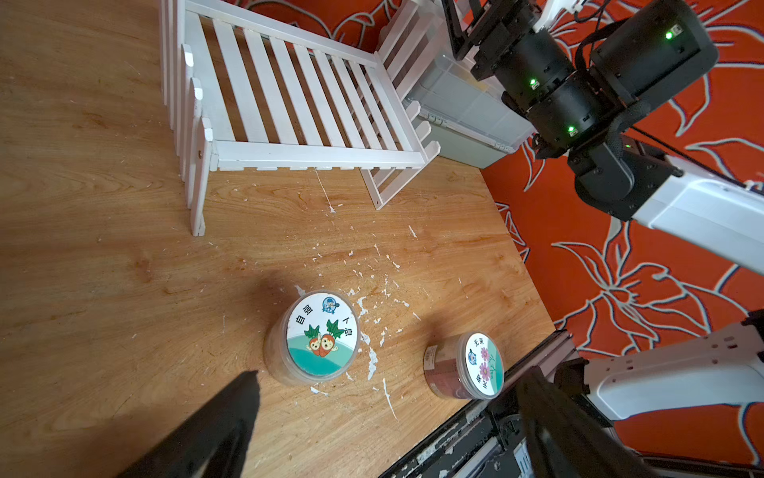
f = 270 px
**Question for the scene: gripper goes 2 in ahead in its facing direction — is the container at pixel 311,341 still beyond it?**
Yes

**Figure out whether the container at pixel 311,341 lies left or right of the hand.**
Left

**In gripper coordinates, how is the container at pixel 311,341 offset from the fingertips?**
2.8 in left, 4.7 in down and 4.9 in forward

